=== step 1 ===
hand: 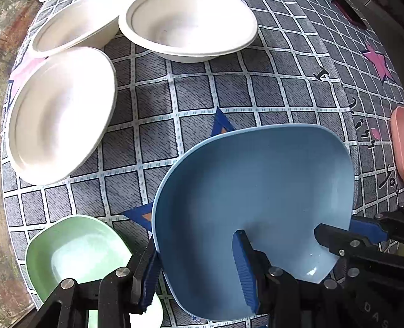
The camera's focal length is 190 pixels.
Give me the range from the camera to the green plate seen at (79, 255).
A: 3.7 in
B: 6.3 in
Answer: B
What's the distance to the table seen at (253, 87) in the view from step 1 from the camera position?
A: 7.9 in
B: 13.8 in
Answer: A
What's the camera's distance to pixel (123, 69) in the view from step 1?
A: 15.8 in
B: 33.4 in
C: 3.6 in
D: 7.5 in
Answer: D
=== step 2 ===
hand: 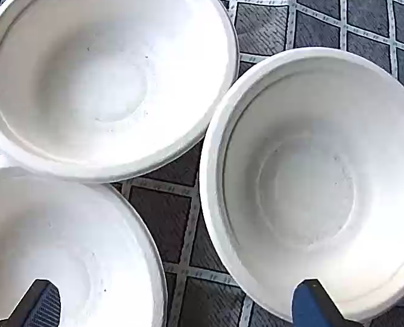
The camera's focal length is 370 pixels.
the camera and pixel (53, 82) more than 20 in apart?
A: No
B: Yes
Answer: A
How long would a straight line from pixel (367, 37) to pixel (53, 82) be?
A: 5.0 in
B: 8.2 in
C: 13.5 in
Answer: B
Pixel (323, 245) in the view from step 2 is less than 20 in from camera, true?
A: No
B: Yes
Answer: B
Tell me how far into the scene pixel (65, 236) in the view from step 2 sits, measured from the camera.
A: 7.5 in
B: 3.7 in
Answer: A
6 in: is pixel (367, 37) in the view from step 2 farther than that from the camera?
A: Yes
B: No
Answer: A
